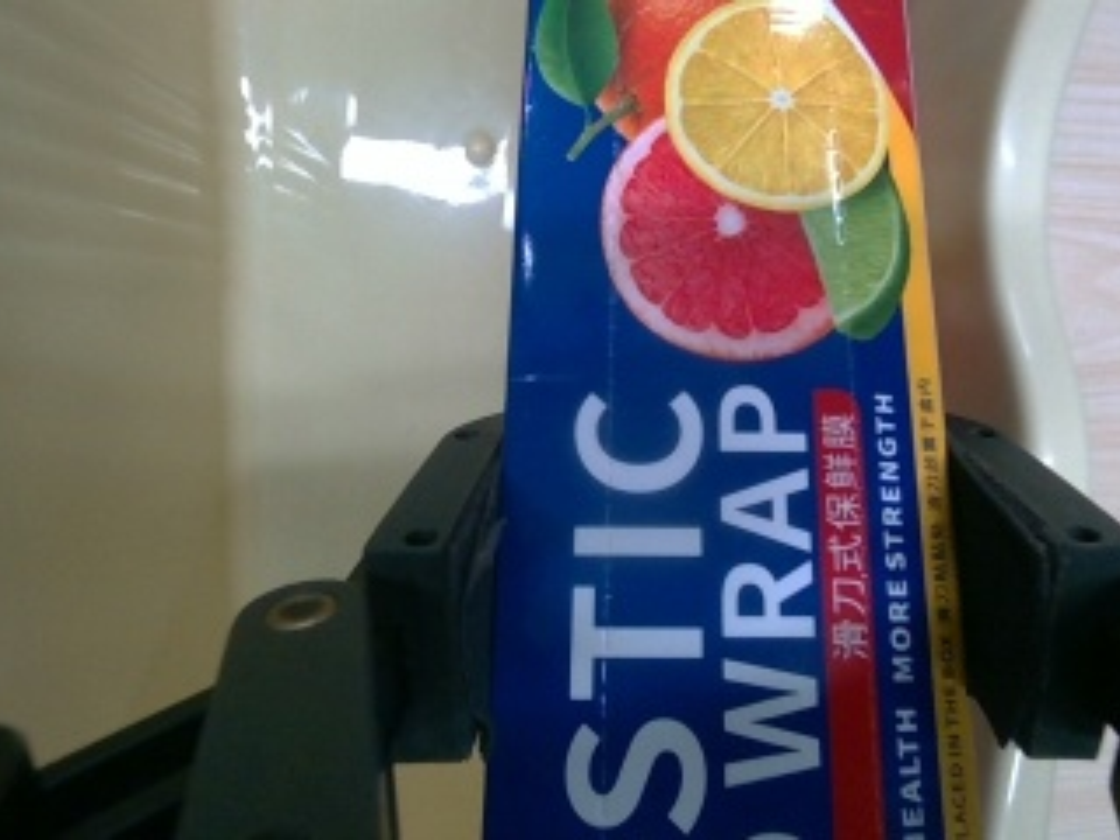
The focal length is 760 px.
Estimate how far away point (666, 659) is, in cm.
8.0
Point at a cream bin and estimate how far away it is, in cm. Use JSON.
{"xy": [341, 264], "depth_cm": 22.0}
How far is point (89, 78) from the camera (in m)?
0.148
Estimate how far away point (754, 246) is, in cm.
8.9
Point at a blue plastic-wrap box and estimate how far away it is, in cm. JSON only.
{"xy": [708, 526], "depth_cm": 8.3}
